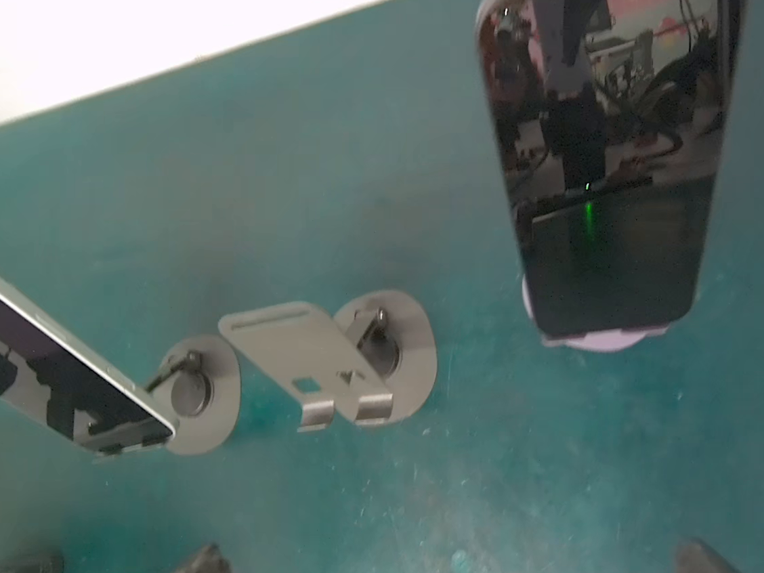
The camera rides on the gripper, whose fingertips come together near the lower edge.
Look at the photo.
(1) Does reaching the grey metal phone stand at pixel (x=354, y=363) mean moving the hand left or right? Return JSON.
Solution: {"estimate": "left"}
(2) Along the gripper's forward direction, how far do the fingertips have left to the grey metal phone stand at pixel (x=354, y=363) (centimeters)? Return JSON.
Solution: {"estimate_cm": 13.4}
